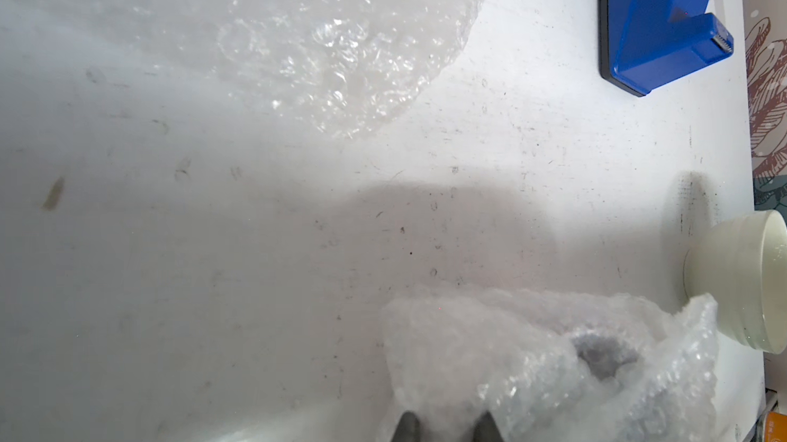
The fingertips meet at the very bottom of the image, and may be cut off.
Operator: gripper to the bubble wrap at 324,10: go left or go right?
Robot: Left.
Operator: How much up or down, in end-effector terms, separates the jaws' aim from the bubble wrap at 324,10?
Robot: Up 95 millimeters.
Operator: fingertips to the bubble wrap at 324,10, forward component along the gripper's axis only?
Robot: 93 millimeters.
